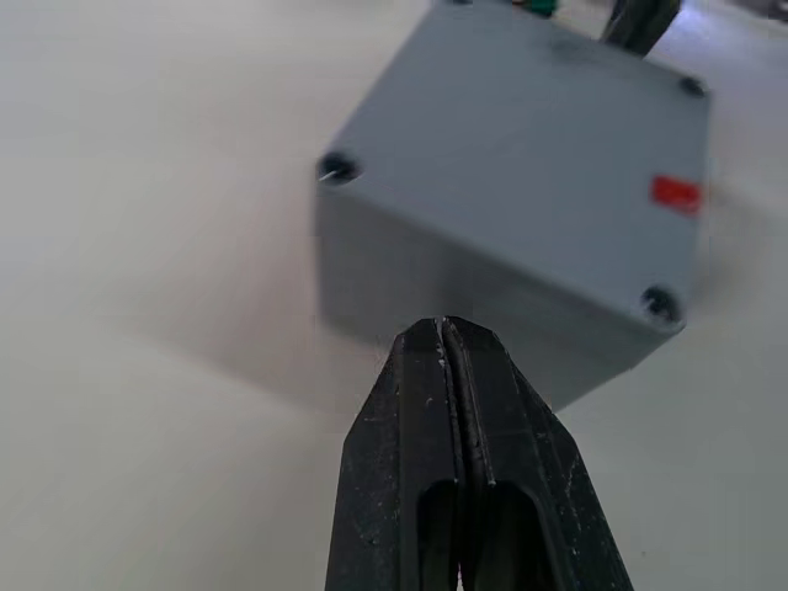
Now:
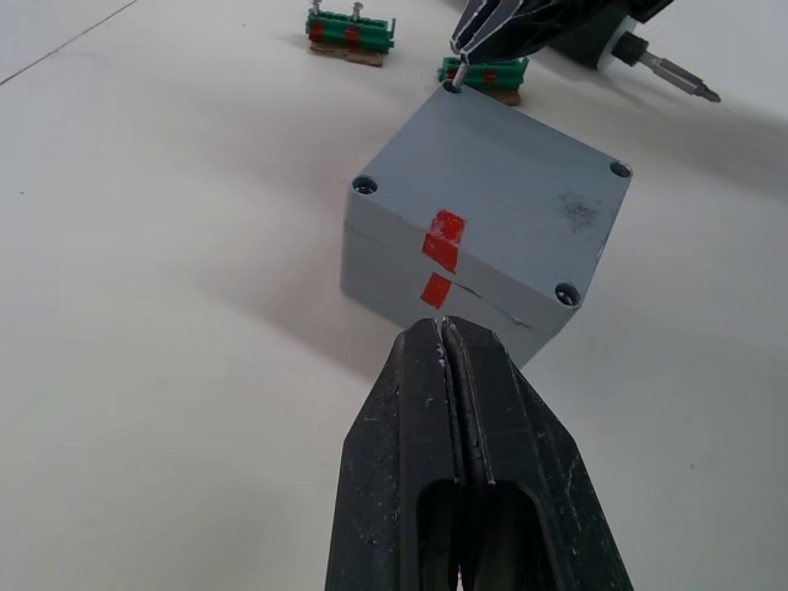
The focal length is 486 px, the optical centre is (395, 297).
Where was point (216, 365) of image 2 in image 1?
[129, 428]
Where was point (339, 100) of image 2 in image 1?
[304, 39]
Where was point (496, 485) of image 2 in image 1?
on the gripper
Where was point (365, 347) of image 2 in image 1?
[349, 386]
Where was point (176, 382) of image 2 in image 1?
[68, 460]
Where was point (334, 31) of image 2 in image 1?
out of view
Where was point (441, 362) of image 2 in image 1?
on the gripper
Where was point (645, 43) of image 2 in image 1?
out of view
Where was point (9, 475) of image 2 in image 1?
out of view
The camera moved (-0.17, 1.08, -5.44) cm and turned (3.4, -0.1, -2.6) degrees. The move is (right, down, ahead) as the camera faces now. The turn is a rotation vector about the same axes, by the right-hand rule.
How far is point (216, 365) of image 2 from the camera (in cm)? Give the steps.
Match in image 1: (129, 428)
Lens distortion: small
With the camera's turn undone = (129, 428) rotated by (-3.4, 0.1, 2.6) degrees = (119, 447)
Disparity in x = 119 - 216 = -97 px
Pixels from centre = 119 - 395 = -276 px
Depth = (focal length * move right - pixels from centre * move ahead) / disparity = (486 * (-0.17) - (-276) * (-5.44)) / (-97) = (-82.62 - 1501.44) / (-97) = -1584.06 / (-97) = 16.3 cm
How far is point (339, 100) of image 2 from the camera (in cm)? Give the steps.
Match in image 1: (304, 39)
Lens distortion: small
With the camera's turn undone = (304, 39) rotated by (-3.4, 0.1, 2.6) degrees = (318, 71)
Disparity in y = 71 - 100 = -29 px
Pixels from centre = 71 - 297 = -226 px
Depth = (focal length * move down - pixels from centre * move ahead) / disparity = (486 * 1.08 - (-226) * (-5.44)) / (-29) = (524.88 - 1229.44) / (-29) = -704.56 / (-29) = 24.3 cm
